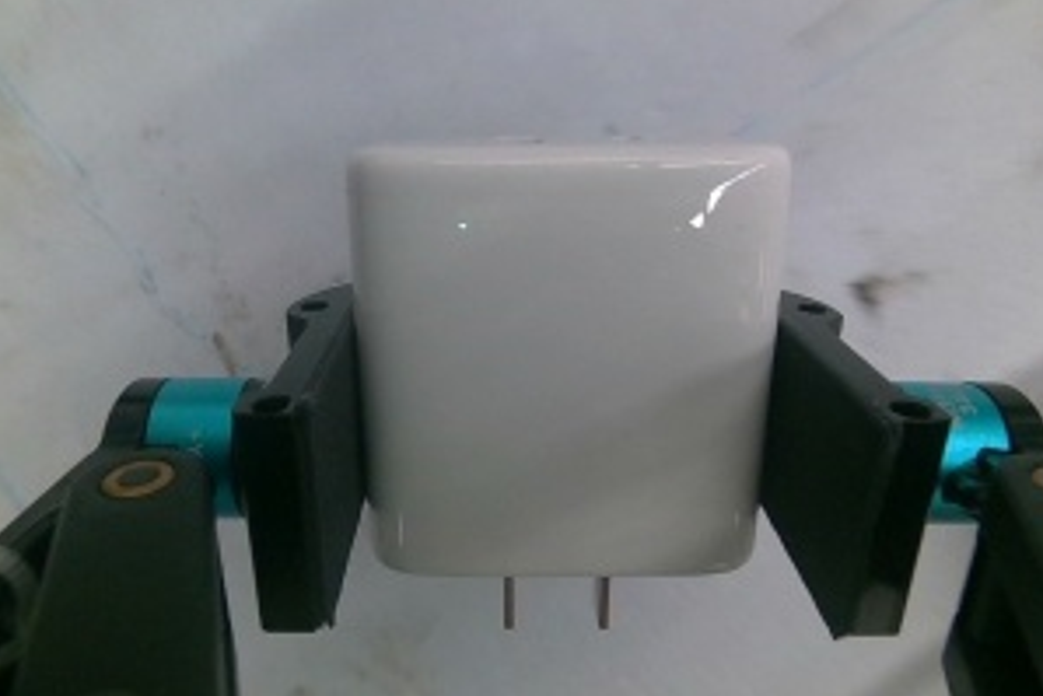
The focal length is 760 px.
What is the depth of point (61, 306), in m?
0.15
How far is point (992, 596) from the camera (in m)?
0.07
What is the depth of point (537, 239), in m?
0.09
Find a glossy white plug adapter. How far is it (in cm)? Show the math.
Location: (565, 267)
Opposite edges: (568, 148), (568, 575)
Size in the image = 575 - 148 = 427 px
Actual size ≈ 5.3 cm
Depth = focal length · actual size / size in the image = 760 · 5.3 / 427 = 9.4 cm
